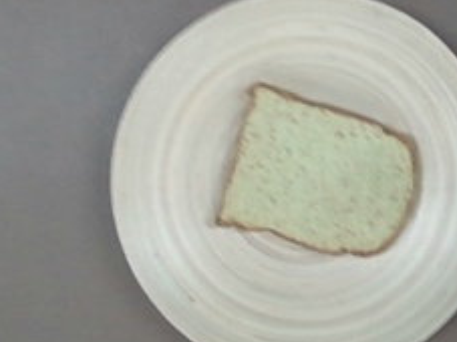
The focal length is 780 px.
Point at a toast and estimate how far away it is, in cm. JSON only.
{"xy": [317, 169], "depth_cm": 61.8}
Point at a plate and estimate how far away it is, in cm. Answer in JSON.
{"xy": [186, 246], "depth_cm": 63.3}
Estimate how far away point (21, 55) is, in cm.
64.8
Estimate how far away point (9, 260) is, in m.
0.652
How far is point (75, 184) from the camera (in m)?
0.651
